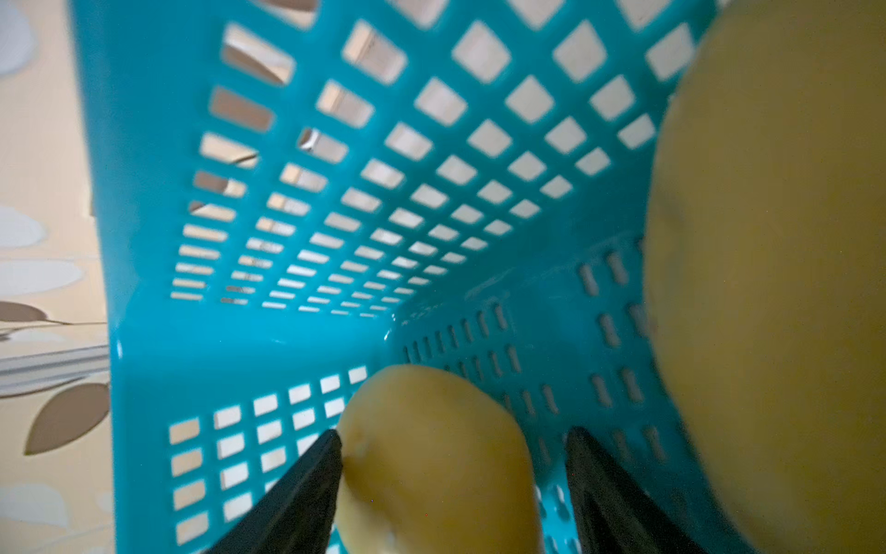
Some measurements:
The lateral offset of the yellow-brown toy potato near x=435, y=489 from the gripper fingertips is 0.004 m left.
